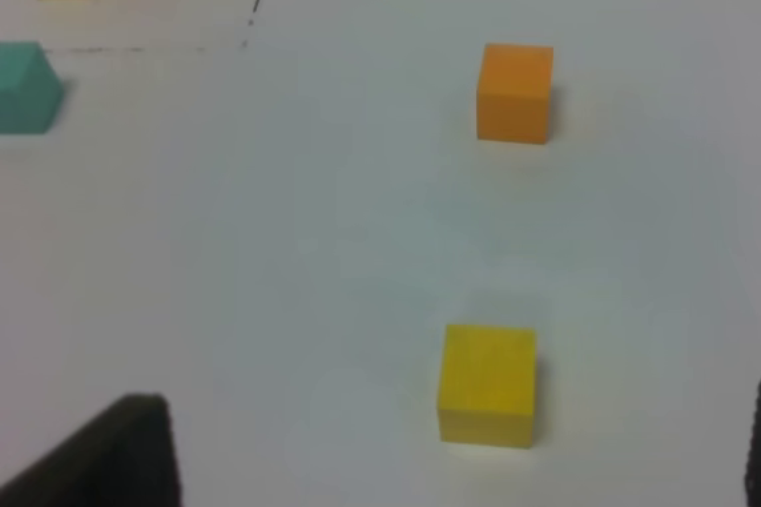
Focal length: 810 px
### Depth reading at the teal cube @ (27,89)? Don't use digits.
Four hundred forty-seven millimetres

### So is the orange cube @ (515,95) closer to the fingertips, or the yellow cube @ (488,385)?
The yellow cube

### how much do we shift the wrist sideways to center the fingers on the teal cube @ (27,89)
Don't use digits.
Left two hundred eleven millimetres

